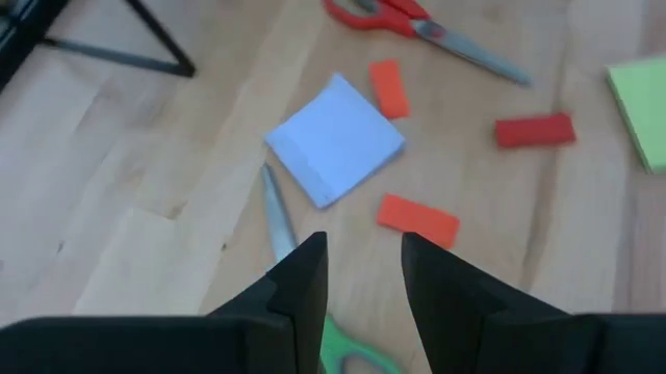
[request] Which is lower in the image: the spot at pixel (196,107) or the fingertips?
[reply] The fingertips.
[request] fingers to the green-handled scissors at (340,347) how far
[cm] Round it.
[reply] 11 cm.
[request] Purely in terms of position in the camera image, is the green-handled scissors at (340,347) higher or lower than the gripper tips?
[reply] Lower.
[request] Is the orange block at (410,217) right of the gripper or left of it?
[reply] Right.
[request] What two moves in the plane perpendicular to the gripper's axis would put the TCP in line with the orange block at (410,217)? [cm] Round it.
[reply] Right 4 cm, down 3 cm.
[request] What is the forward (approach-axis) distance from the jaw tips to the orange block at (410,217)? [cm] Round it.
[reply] 10 cm.
